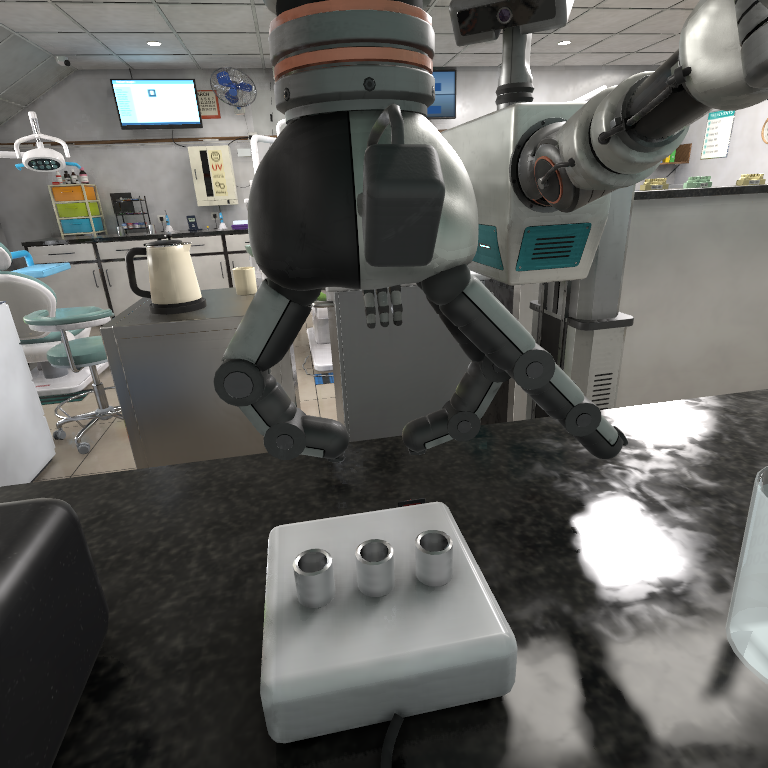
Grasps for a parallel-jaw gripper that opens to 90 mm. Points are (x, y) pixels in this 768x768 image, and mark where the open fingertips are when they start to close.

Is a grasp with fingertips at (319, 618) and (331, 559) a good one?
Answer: Yes

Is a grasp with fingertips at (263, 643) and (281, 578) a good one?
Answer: No

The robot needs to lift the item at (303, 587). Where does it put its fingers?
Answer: [[292, 609], [337, 566]]

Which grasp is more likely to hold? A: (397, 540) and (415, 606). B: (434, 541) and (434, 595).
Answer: B

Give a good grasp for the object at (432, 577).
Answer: [[403, 554], [467, 561]]

